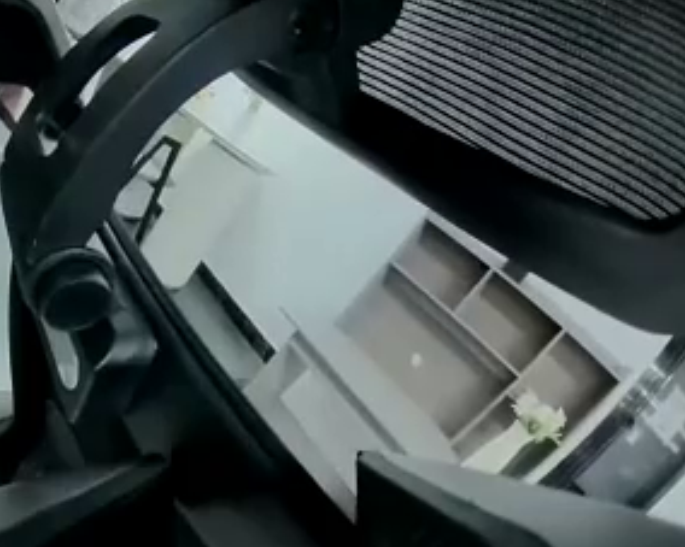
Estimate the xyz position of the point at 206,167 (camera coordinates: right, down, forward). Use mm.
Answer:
(-581, -473, 1482)

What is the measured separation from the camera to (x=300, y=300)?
5.167ft

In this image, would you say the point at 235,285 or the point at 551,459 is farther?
the point at 235,285

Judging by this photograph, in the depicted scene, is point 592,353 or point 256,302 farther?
point 256,302

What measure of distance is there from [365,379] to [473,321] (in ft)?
1.454

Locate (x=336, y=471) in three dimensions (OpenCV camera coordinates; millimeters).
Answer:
(1, 768, 1329)

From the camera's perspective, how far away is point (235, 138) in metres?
1.526

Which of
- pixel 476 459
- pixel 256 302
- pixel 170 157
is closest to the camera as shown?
pixel 476 459

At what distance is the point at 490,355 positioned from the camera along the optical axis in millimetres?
1289

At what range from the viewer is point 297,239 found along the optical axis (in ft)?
5.397

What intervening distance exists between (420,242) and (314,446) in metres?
0.914

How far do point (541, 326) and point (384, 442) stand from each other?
676 mm

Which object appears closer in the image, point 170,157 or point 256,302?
point 170,157

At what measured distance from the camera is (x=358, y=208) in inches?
61.27

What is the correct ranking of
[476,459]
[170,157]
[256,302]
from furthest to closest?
[256,302]
[170,157]
[476,459]

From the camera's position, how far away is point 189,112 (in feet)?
5.548

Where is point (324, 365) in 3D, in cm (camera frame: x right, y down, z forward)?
(-5.0, 28.0, 110.2)

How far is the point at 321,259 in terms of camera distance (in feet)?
5.157

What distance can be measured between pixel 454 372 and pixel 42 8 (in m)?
1.449

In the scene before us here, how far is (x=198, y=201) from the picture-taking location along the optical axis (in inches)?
59.58

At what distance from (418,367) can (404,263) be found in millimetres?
407

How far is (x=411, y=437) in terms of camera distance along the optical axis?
105.9cm

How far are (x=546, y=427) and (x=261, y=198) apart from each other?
149.0cm
